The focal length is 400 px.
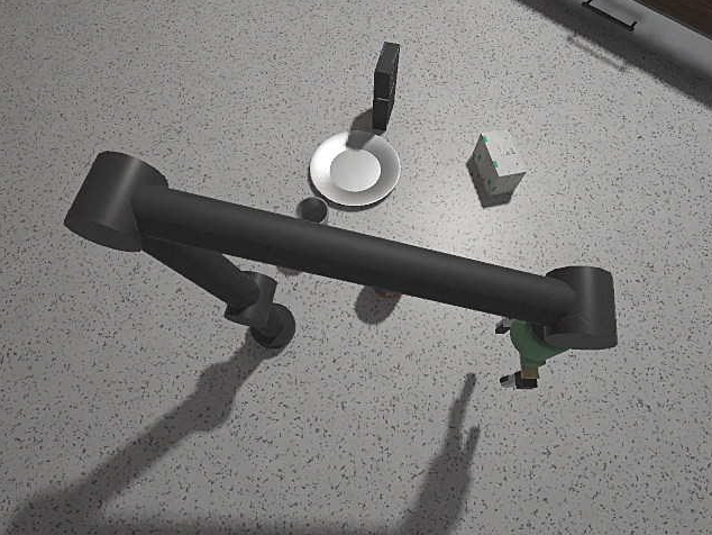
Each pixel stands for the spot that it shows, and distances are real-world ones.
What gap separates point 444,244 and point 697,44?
865mm

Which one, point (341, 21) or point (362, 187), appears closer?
point (362, 187)

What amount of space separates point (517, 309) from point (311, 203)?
527 millimetres

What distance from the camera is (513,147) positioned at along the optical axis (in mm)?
901

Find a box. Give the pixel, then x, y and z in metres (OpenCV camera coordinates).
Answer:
(499,162), at (0.321, -0.236, 0.886)

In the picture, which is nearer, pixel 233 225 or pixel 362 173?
pixel 233 225

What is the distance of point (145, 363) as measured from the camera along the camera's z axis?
0.803m

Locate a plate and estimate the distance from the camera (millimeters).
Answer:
(355, 168), 972 millimeters

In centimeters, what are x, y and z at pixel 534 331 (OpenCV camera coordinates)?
(22.3, 7.9, 49.6)

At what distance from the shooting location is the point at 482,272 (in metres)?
0.402

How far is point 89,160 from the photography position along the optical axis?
99.3cm

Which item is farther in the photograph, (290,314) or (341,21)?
(341,21)

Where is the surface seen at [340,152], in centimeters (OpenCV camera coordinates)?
(-3.7, -28.8, 99.0)

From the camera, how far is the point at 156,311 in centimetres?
84.4

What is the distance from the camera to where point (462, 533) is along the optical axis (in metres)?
0.689

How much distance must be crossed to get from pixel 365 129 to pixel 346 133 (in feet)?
0.185

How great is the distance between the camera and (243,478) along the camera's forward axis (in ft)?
2.376

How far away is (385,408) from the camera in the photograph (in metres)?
0.767

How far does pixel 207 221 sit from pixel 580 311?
379 mm
